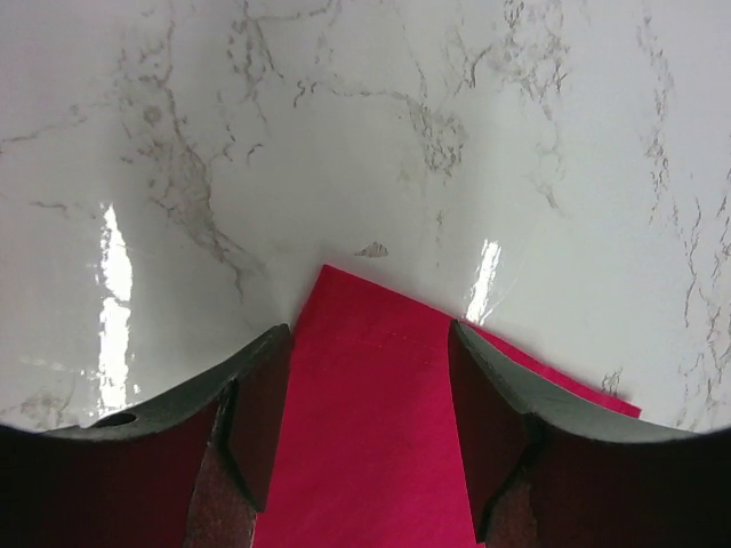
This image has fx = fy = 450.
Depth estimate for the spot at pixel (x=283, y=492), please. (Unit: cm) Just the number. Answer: 17.3
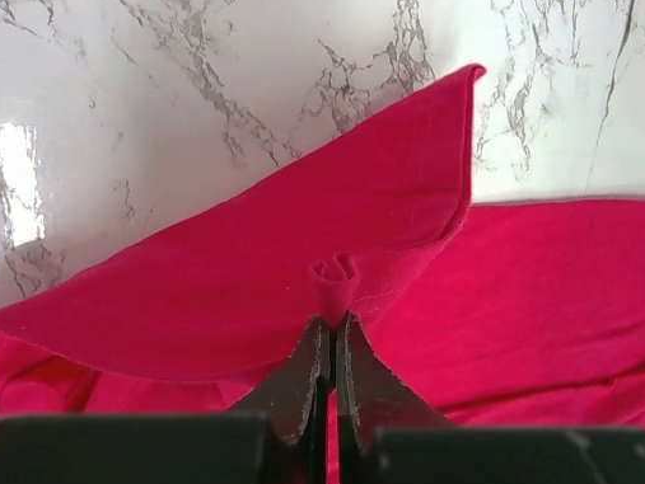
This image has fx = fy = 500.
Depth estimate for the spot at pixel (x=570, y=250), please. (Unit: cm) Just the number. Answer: 33.5
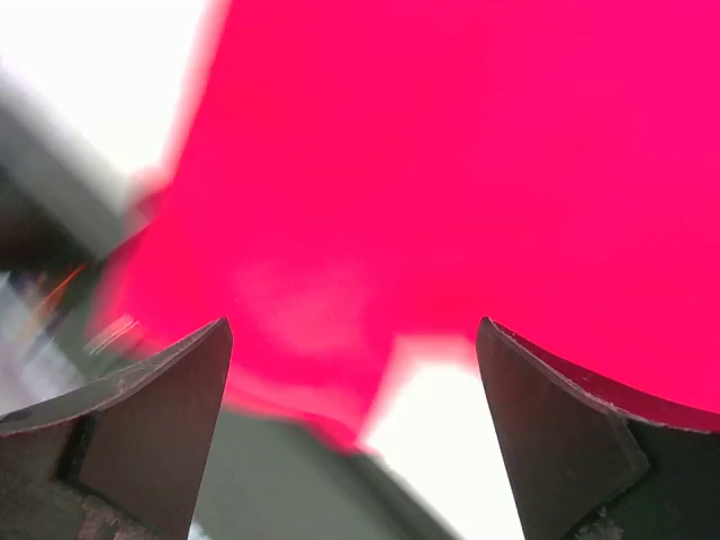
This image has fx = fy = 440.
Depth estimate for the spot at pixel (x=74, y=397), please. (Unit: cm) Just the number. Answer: 8.5
